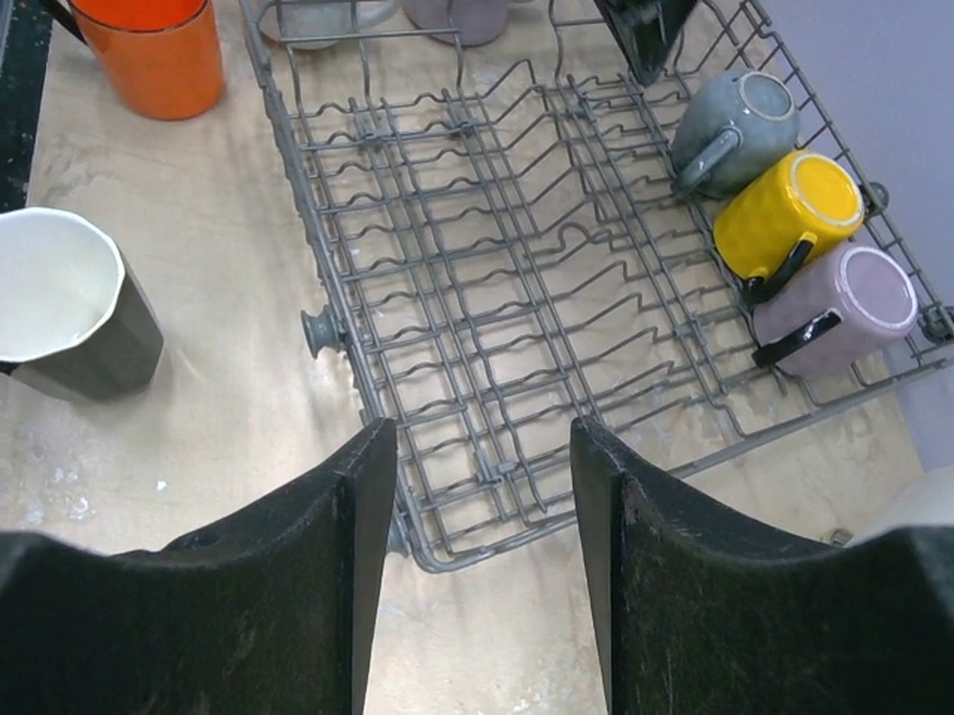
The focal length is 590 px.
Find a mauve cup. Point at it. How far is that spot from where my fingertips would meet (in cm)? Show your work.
Where the fingertips would meet: pixel (482, 428), depth ≈ 15.0 cm
Mauve cup: pixel (850, 304), depth ≈ 42.1 cm
Ahead = object depth - fingertip depth = 42.1 - 15.0 = 27.1 cm
Right of the fingertips ≈ 26.5 cm
Down from the fingertips ≈ -6.0 cm
Distance = sqrt(ahead^2 + right^2 + down^2) = sqrt(27.1^2 + 26.5^2 + (-6.0)^2) = 38.4 cm
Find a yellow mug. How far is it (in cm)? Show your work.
Pixel: (802, 207)
Opposite edges: (754, 180), (814, 256)
Size in pixels = sqrt((814 - 754)^2 + (256 - 180)^2) = 97 px
Physical size ≈ 7.9 cm
Depth = focal length * physical size / size in pixels = 590 * 7.9 / 97 = 48.1 cm
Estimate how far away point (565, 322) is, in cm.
47.3
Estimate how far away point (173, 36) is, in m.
0.387
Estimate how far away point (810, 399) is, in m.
0.485
